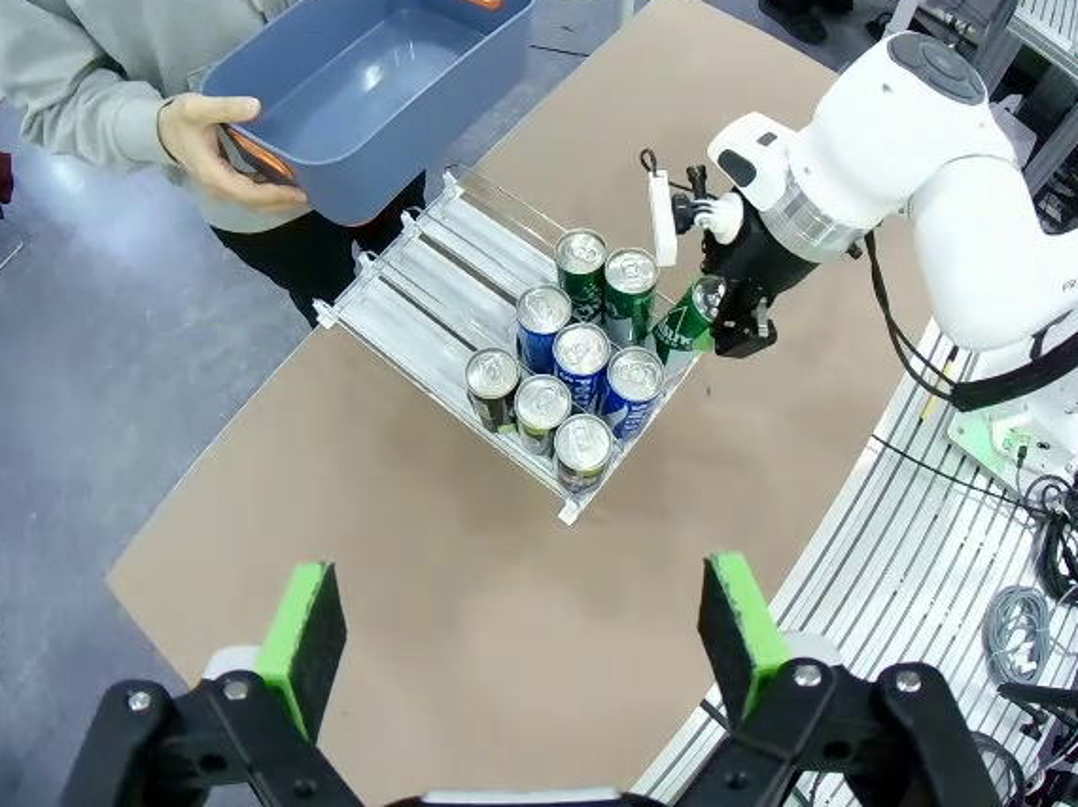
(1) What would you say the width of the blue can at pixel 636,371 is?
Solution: 0.045 m
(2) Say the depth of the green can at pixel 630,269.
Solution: 0.630 m
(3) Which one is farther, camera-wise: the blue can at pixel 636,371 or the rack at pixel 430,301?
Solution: The rack
